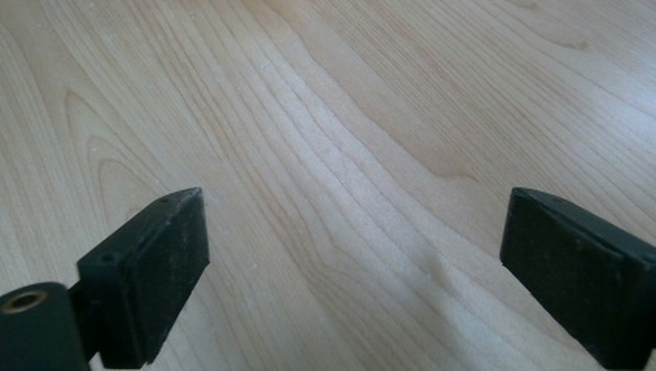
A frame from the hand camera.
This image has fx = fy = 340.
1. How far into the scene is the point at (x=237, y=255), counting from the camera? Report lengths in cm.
Estimated at 13.9 centimeters.
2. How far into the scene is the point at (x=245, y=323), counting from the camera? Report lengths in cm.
Estimated at 13.0 centimeters.
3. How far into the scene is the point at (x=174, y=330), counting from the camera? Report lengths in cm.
Estimated at 13.0 centimeters.
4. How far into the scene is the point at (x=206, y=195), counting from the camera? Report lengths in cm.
Estimated at 14.9 centimeters.
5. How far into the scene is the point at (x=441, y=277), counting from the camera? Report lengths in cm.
Estimated at 13.3 centimeters.
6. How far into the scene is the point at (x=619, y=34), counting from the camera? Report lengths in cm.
Estimated at 17.0 centimeters.
